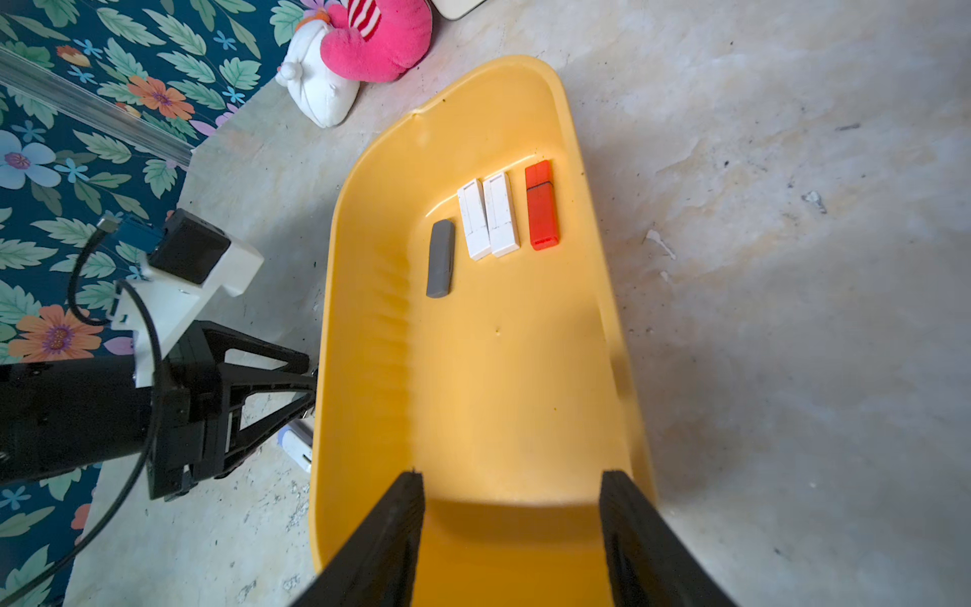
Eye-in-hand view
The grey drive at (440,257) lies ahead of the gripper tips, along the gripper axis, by 16.8 centimetres.
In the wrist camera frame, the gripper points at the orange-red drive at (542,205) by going up.
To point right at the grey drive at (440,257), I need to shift 4.3 centimetres left and 0.3 centimetres up.
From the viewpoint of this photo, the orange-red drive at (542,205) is 20.9 centimetres away.
